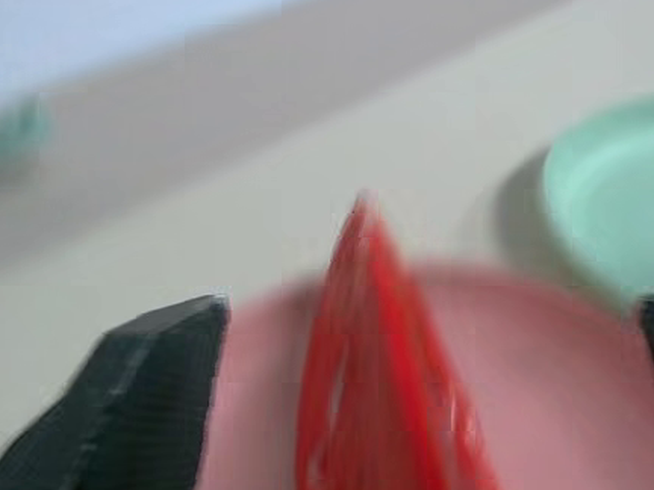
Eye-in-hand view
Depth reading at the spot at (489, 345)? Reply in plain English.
Estimated at 9 inches.
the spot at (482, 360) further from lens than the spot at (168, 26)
nope
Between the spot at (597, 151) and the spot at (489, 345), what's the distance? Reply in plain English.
They're about 6 inches apart.
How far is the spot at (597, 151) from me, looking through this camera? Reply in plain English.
Maybe 12 inches.
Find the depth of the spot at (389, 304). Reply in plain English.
Depth: 6 inches.
